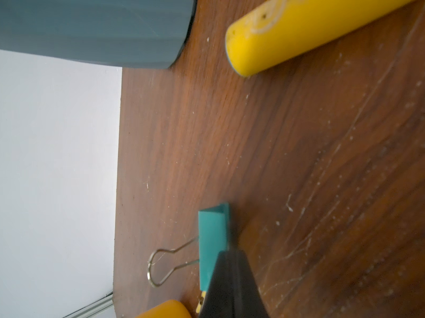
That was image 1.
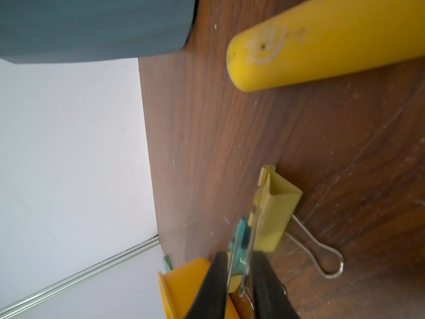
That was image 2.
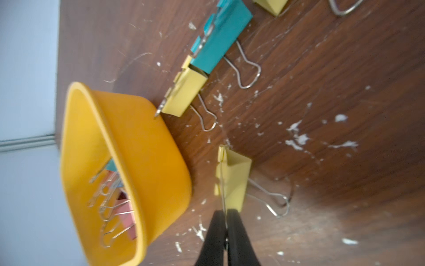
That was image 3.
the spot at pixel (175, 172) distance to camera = 14.5 centimetres
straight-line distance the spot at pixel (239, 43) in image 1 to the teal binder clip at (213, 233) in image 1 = 10.2 centimetres
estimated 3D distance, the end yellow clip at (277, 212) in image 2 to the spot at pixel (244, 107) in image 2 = 6.6 centimetres
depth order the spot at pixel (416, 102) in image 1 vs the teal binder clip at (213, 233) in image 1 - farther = the teal binder clip at (213, 233) in image 1
